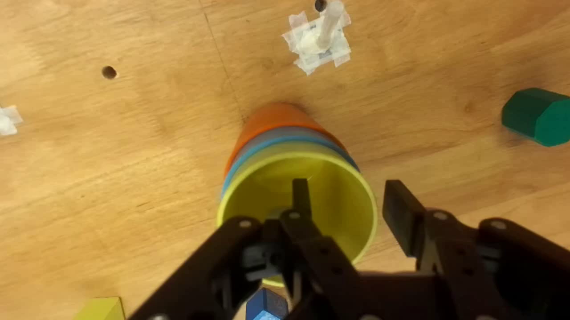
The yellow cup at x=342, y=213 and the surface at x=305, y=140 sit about 0.056 meters from each other.
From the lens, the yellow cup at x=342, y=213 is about 0.195 meters away.
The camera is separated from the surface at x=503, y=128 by 0.289 meters.
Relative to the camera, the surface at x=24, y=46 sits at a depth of 0.229 meters.
